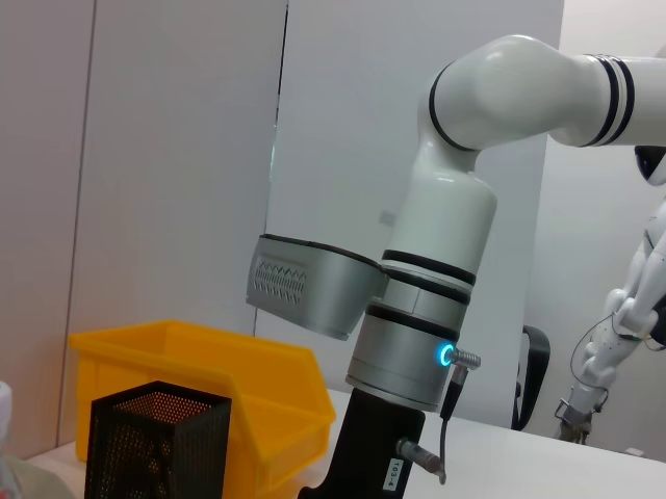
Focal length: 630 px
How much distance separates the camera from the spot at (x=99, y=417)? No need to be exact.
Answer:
The spot at (x=99, y=417) is at a depth of 17 inches.
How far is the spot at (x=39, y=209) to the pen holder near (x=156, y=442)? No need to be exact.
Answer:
The pen holder near (x=156, y=442) lies at a distance from the spot at (x=39, y=209) of about 10 inches.
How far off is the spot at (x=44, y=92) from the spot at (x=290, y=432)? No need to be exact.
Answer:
Between the spot at (x=290, y=432) and the spot at (x=44, y=92), the distance is 15 inches.
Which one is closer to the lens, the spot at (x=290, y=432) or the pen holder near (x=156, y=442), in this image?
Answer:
In this photo, of the spot at (x=290, y=432) and the pen holder near (x=156, y=442), the one closer to the camera is the pen holder near (x=156, y=442).
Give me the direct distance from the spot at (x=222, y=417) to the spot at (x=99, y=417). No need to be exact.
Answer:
The distance from the spot at (x=222, y=417) to the spot at (x=99, y=417) is 3 inches.
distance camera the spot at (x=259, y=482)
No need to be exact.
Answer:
The depth of the spot at (x=259, y=482) is 20 inches.
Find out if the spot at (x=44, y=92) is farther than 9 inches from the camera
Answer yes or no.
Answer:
Yes
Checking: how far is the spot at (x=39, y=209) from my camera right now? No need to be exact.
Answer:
The distance from the camera to the spot at (x=39, y=209) is 22 inches.
